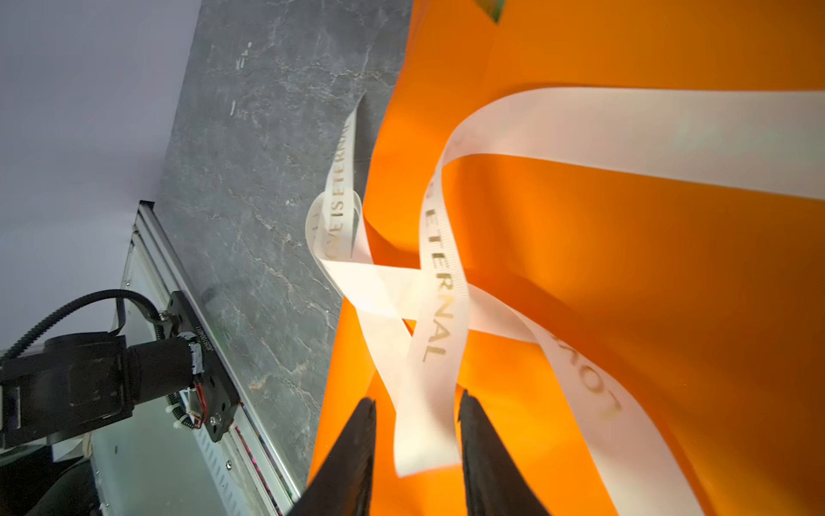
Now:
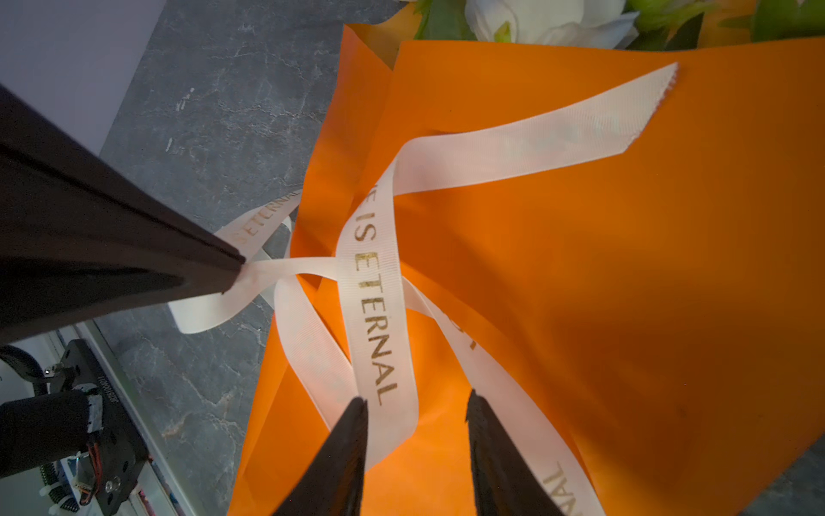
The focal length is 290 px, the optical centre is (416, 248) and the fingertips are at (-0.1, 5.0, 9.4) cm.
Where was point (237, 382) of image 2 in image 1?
[309, 356]
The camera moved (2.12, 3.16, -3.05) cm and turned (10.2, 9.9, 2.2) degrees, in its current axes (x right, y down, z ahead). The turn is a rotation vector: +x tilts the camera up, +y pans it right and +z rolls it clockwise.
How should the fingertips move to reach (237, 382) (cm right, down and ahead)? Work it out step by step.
In image 1: (309, 356)
Lens distortion: small
With the camera's turn undone = (309, 356) rotated by (-10.2, -9.9, -2.2) degrees = (240, 439)
Disparity in y = 439 - 382 = 57 px
Pixels from centre = 439 - 248 = 191 px
Depth = (focal length * move down - pixels from centre * move ahead) / disparity = (290 * 3.16 - 191 * (-3.05)) / 57 = (916.4 - (-582.55)) / 57 = 1498.95 / 57 = 26.3 cm
Right of the camera ~ -16.3 cm
Down from the camera ~ 11.3 cm
Offset = (right, down, depth) - fingertips = (-16.3, 11.3, 26.3) - (-0.1, 5.0, 9.4) = (-16.2, 6.3, 16.9) cm
Between the fingers? no
